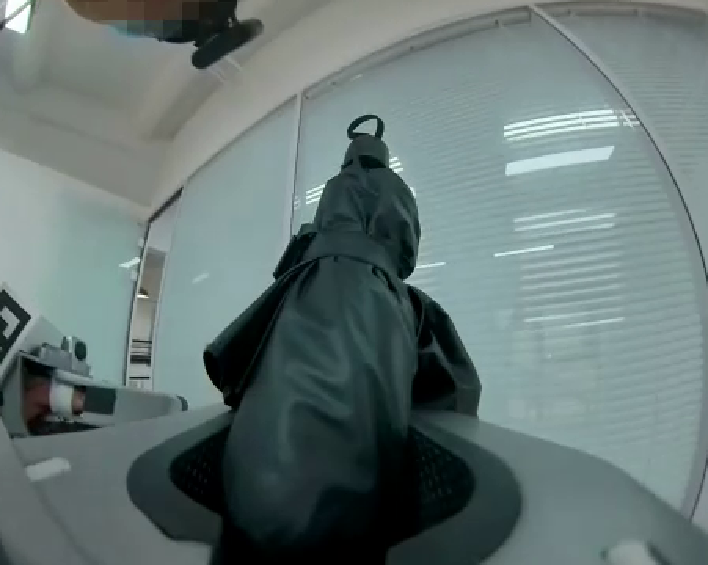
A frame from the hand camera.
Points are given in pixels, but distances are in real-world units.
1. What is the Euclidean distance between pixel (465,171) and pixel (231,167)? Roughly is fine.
147cm
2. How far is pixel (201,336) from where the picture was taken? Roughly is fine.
119cm
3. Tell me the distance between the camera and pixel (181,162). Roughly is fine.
200cm
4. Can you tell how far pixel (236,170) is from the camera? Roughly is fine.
139cm
